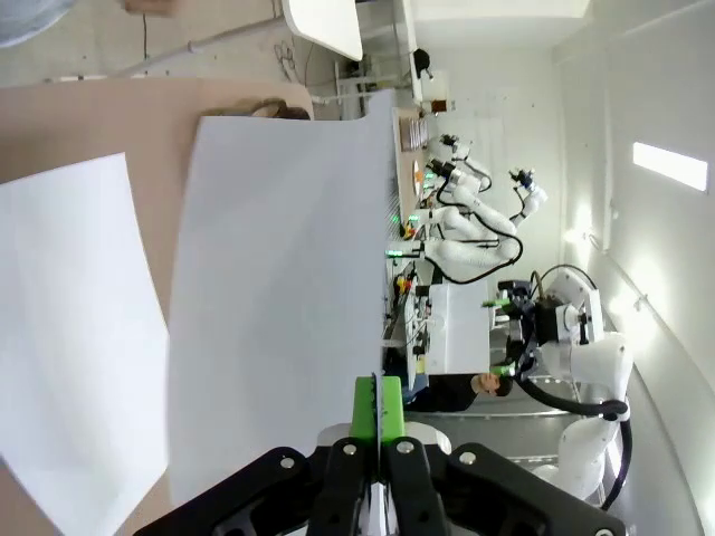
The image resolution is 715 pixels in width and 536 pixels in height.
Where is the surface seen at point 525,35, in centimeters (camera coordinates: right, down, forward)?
(187.4, -259.3, 363.2)

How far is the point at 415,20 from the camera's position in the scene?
3382 mm

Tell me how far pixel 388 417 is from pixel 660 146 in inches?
123.74

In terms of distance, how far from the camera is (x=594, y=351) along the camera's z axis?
600 mm

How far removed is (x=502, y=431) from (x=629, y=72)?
140.84 inches

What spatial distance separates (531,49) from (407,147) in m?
3.429

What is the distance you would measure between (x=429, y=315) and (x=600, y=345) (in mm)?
1869

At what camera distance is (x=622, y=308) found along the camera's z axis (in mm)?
3027

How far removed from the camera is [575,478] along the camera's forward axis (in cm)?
70.0

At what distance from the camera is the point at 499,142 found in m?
4.685

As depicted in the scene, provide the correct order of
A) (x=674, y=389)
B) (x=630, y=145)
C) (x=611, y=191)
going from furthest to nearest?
(x=611, y=191) → (x=630, y=145) → (x=674, y=389)

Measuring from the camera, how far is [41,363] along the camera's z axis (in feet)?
0.721

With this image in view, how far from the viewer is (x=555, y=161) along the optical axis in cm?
455.0

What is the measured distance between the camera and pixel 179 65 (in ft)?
5.094

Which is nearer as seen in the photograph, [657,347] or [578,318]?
[578,318]

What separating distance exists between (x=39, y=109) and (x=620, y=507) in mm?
3984

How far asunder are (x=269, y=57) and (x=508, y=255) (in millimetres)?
1951

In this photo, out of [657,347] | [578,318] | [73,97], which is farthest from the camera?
[657,347]

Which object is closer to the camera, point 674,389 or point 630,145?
point 674,389

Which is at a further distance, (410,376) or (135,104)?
(410,376)

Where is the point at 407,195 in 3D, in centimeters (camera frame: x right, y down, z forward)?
(27.8, -40.0, 211.6)

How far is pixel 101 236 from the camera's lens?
28.1 centimetres

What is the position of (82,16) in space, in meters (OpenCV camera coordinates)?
(-0.956, -0.893, 0.970)
